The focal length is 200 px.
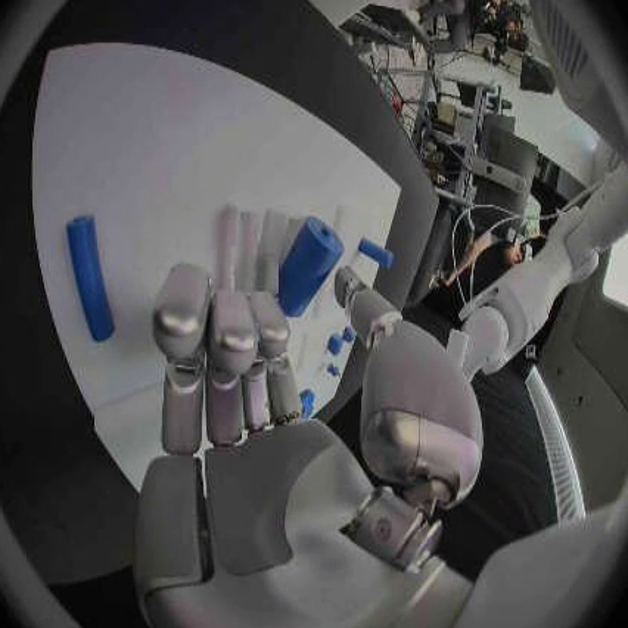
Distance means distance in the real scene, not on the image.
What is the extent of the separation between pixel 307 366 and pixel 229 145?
0.796 feet

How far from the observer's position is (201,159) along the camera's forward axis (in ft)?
0.288

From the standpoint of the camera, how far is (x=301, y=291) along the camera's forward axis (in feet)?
0.517

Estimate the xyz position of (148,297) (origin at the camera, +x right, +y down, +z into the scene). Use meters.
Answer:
(-0.100, -0.008, 0.094)

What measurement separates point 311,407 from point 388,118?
0.370 metres

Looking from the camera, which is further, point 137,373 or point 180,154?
point 137,373

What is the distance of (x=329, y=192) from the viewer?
17.5 centimetres

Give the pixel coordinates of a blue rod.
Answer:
(89, 277)

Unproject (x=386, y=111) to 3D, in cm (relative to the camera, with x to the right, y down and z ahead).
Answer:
(9.4, -20.2, 19.0)

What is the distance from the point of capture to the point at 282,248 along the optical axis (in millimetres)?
161

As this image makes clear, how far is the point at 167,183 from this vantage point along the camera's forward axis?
0.079 metres

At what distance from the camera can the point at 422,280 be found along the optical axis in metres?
1.388

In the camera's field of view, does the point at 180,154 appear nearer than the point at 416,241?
Yes

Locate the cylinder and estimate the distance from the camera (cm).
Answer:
[310, 264], 14.4 cm

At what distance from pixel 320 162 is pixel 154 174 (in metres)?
0.128

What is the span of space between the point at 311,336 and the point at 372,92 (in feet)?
0.817

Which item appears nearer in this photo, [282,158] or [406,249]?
[282,158]

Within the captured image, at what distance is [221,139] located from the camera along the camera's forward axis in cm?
9.0

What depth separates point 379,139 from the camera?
202 millimetres
